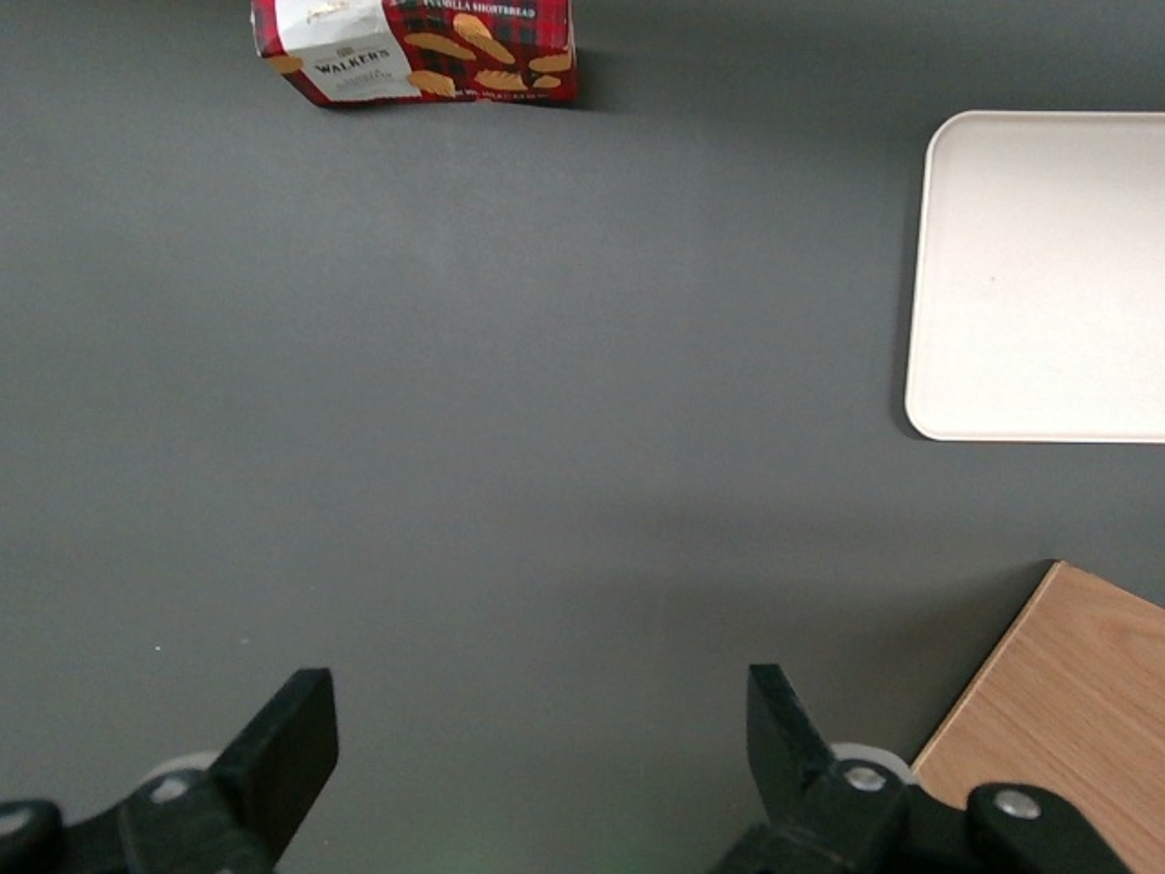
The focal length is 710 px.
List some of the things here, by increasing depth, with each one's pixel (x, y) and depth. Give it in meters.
- red cookie box: [335, 51]; 0.483 m
- brown wooden board: [1071, 701]; 0.547 m
- white rectangular tray: [1040, 299]; 0.588 m

